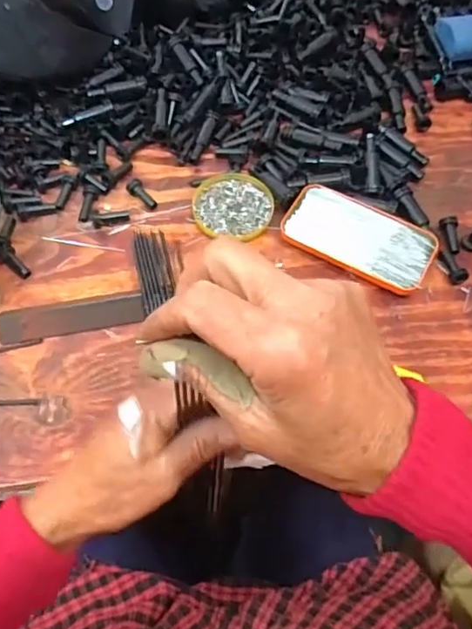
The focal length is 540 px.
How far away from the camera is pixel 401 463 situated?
230mm

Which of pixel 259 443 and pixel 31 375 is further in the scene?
pixel 31 375

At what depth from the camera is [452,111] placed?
2.164 feet

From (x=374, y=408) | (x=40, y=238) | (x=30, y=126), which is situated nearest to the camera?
(x=374, y=408)

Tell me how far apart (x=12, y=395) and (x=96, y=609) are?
9.89 inches

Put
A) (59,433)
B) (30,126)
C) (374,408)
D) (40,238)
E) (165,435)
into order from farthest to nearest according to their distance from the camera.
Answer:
(30,126)
(40,238)
(59,433)
(165,435)
(374,408)

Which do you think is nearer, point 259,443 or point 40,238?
point 259,443

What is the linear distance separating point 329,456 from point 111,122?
50.7 centimetres

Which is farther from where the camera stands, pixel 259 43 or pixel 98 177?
pixel 259 43

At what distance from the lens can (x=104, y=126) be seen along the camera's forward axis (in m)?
0.607

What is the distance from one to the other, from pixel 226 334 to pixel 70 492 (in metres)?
0.171

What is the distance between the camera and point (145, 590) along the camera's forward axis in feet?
1.872

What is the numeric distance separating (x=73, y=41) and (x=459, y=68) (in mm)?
464

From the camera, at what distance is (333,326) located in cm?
22.5

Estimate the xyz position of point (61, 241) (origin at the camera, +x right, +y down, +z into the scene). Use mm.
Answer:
(-181, -75, 549)

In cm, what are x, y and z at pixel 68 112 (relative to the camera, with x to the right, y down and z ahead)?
(-19.5, -23.5, 60.9)

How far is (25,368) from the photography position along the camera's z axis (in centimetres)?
48.2

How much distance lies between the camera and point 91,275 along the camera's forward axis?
53.3 cm

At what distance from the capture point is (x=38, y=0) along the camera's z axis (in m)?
0.567

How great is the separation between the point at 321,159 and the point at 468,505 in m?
0.432

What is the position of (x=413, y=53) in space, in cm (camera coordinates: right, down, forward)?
(22.7, -33.5, 68.8)

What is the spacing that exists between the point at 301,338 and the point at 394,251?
35.9 centimetres

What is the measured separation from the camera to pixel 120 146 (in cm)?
60.7
